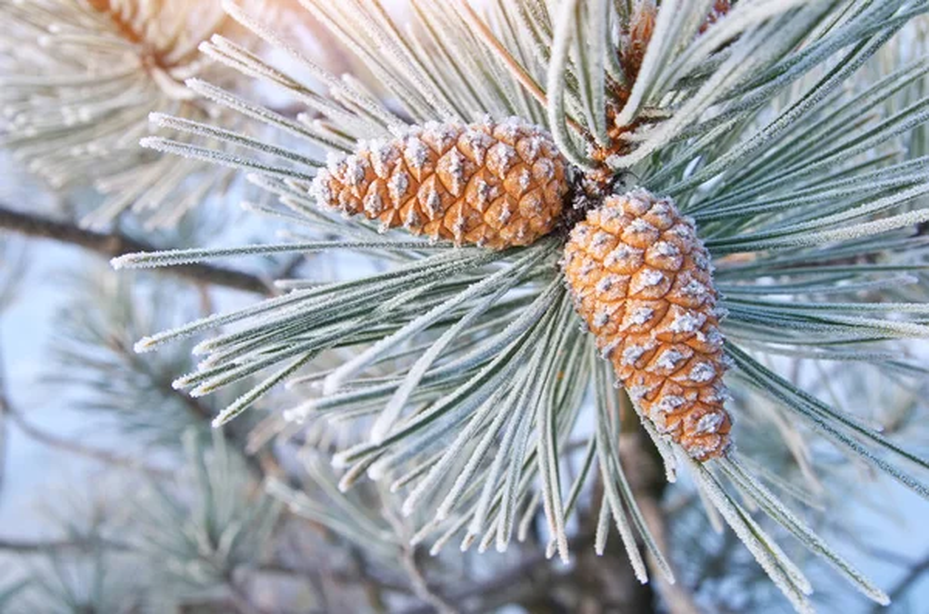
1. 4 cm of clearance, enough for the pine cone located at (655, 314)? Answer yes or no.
yes
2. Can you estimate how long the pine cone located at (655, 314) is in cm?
About 6.2 cm.
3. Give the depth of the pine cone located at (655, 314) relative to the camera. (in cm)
Depth: 26.6 cm.
